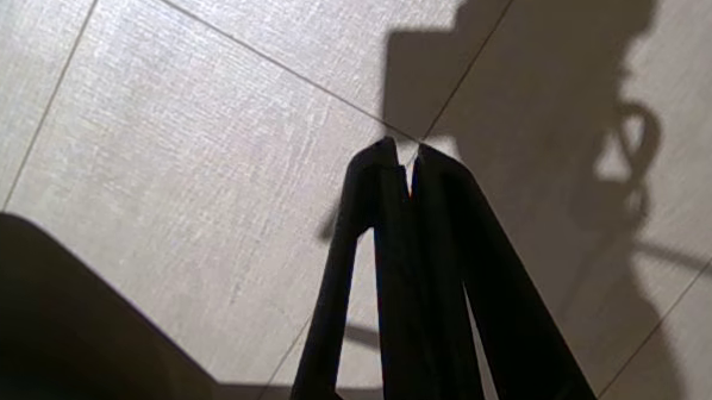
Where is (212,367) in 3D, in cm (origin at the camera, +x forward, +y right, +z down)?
(50.8, -9.5, 11.0)

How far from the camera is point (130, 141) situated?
44.9 centimetres

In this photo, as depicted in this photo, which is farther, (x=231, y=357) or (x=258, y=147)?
(x=231, y=357)

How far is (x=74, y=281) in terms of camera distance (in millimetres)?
483

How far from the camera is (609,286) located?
48.9cm

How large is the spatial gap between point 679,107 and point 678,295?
126 millimetres

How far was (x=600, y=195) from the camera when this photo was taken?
0.47 m

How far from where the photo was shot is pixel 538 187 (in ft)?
1.52

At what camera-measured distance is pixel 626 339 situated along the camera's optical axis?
506mm

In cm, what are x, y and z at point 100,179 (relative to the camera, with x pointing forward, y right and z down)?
(45.8, -15.3, -1.3)

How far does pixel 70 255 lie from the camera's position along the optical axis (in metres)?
0.48

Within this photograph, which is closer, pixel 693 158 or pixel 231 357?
pixel 693 158

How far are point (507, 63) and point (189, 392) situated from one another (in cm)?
29.6

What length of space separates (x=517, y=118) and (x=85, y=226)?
0.876 ft

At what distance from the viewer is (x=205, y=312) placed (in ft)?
1.62

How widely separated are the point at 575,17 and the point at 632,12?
0.03 meters

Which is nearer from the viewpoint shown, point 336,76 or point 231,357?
point 336,76

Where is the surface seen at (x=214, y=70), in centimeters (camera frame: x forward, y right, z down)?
(43.3, -8.0, -7.3)

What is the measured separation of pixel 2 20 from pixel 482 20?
0.865ft

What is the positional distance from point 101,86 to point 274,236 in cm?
13.3

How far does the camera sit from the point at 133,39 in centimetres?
42.6
